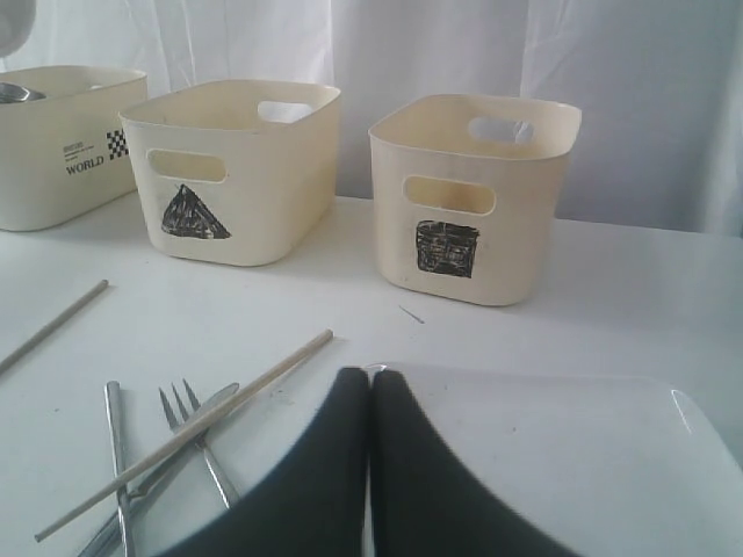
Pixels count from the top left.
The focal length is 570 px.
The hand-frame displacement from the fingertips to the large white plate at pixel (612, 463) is 14.6 cm right, 16.5 cm down and 17.4 cm forward.
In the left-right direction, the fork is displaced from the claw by 7.9 cm left.
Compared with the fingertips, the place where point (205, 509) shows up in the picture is lower.
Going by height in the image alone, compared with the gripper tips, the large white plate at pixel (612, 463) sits lower.
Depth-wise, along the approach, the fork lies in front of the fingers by 16.0 cm.
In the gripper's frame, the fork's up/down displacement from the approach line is 17.2 cm down.
